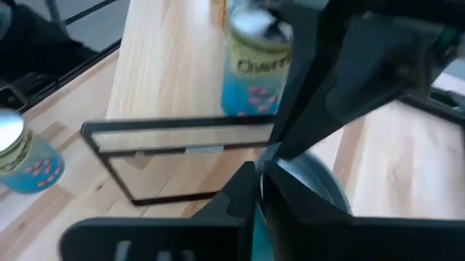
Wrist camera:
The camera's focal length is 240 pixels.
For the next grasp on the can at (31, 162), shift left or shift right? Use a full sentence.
To line up with the can at (31, 162), the gripper must shift left.

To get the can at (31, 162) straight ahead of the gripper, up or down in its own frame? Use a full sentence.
For pointing at the can at (31, 162), the required vertical shift in the gripper's own frame is down.

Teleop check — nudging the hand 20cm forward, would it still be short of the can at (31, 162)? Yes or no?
no

